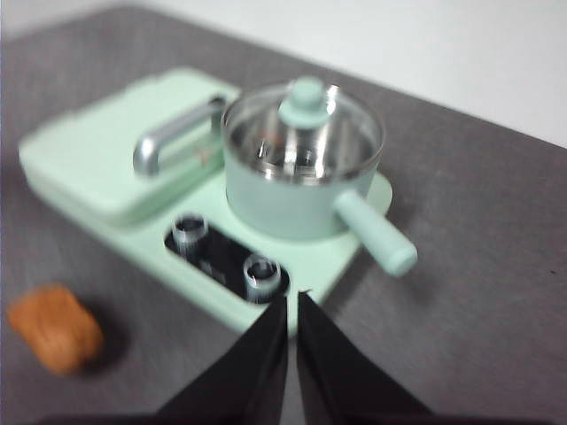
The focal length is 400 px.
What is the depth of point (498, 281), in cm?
45.3
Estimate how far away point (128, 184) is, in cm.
38.7
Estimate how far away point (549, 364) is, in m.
0.388
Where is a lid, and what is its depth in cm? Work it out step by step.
Pixel: (302, 132)
Edges: (228, 146), (376, 117)
Apparent span = √((376 − 228)² + (146 − 117)²) = 151 px
Real span ≈ 14.9 cm
Depth = focal length × real span / apparent span = 400 × 14.9 / 151 = 39.5 cm
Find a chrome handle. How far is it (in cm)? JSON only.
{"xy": [151, 143], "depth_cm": 38.0}
